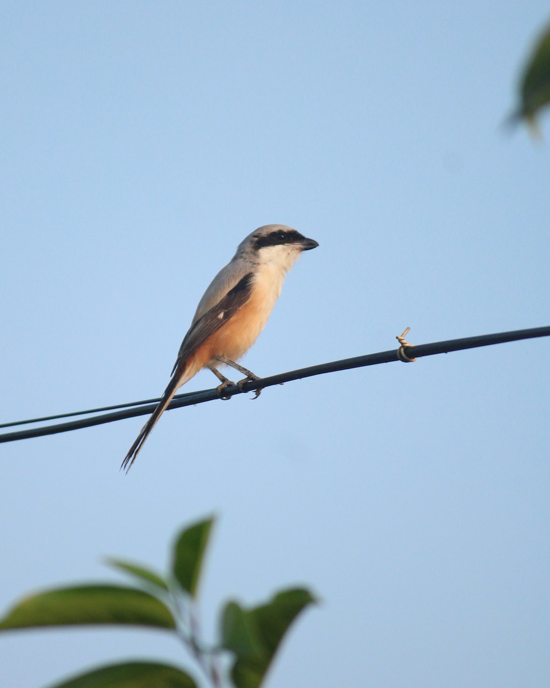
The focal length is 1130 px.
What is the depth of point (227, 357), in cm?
86.0
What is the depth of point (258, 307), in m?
0.870
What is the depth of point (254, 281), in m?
0.878
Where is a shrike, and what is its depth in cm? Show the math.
Position in the image: (232, 313)
Edge pixels: (127, 470), (290, 228)
Size in pixels = √((290 - 127)² + (470 - 228)²) = 292 px
Physical size ≈ 22.5 cm
Depth = focal length × physical size / size in pixels = 1130 × 22.5 / 292 = 87.1 cm
